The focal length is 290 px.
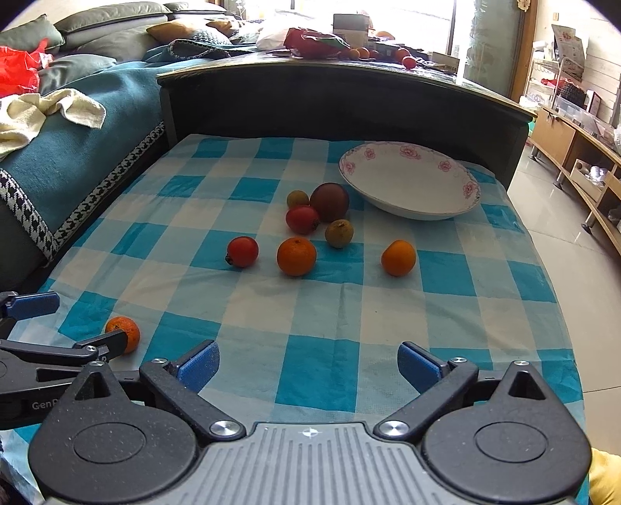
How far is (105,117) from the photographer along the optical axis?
288mm

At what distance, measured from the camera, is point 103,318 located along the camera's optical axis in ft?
0.684

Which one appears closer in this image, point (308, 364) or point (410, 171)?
point (308, 364)

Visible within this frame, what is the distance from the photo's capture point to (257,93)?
0.374m

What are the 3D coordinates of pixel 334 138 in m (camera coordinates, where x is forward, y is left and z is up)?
(0.416, -0.038, 0.212)

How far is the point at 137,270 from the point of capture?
250 mm

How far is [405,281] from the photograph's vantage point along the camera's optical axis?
24.5 centimetres

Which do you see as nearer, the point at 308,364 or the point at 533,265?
the point at 308,364

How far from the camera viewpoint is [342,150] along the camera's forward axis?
1.299ft

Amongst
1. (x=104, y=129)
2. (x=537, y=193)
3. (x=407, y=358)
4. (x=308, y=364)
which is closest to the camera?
(x=407, y=358)

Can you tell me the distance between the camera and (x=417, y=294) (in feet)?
0.773

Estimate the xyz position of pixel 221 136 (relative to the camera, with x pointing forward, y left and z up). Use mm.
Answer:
(441, 154, 238)

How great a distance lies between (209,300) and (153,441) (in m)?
0.197

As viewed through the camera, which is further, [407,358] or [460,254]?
[460,254]

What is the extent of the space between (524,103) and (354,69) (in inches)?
78.13

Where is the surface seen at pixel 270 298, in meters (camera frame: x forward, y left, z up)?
(0.235, 0.033, -0.020)

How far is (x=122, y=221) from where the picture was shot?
0.301m

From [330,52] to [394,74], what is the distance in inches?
5.28

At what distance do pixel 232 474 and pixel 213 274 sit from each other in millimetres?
228

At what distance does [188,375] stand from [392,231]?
0.251 m

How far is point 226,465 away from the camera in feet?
0.135

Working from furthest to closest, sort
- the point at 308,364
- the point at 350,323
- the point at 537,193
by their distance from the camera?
the point at 537,193 > the point at 350,323 > the point at 308,364

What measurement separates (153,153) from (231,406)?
1.482 ft
